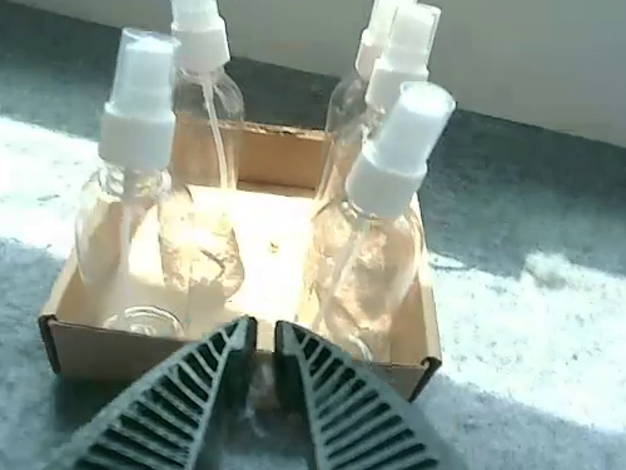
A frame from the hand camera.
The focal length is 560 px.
Prompt: Along the viewing direction, how far away is the spot at (189, 167), in meters? Digits only.
Response: 0.268

Prompt: How much farther from the viewer is the spot at (619, 84) than the spot at (95, 438), in meters? Digits only.
Response: 0.324

Prompt: Does the spot at (523, 207) appear deeper in the image than the spot at (46, 21)? (Y/N)
Response: N

Prompt: Does the camera see the spot at (55, 4) at a greater distance than the spot at (412, 449)? (Y/N)
Response: Y

